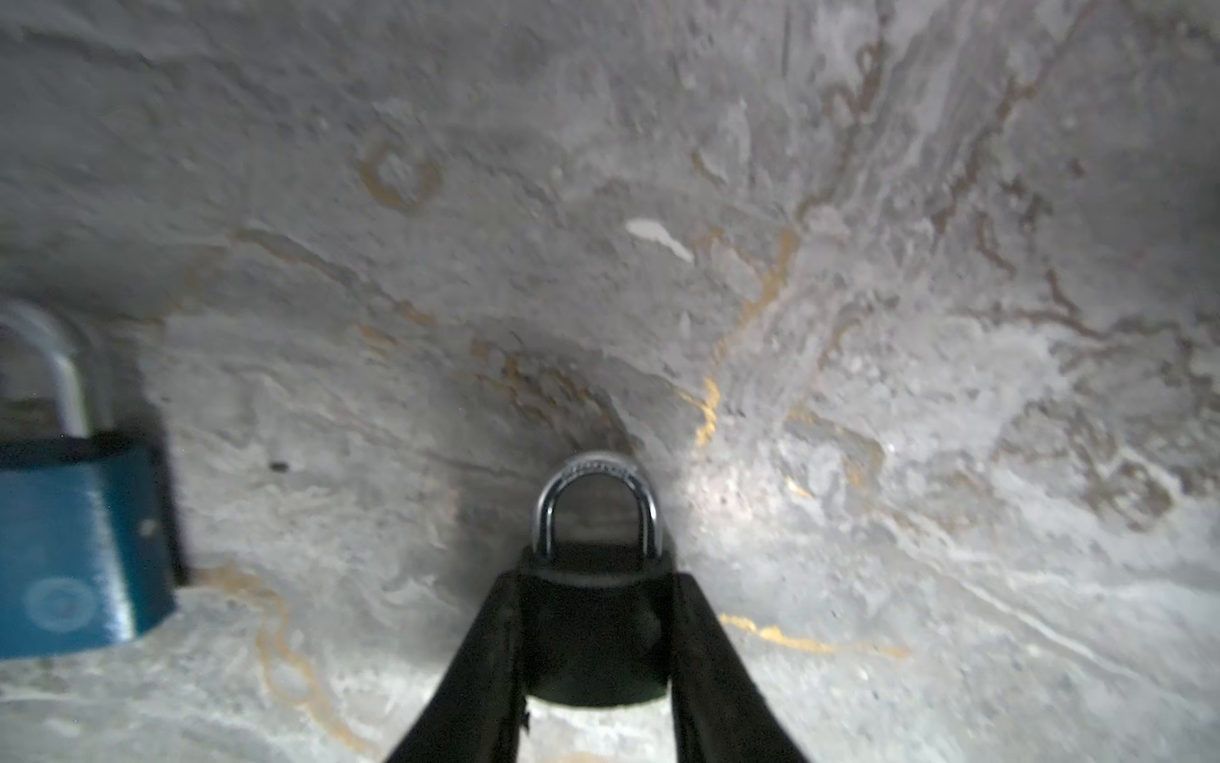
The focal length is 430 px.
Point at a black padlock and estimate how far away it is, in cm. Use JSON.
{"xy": [595, 589], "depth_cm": 8.5}
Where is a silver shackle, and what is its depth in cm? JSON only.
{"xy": [595, 462], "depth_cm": 9.3}
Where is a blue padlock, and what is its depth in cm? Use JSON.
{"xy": [116, 599], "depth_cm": 8.0}
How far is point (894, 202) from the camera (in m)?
0.087
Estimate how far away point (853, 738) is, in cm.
11.0
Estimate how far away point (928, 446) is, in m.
0.097
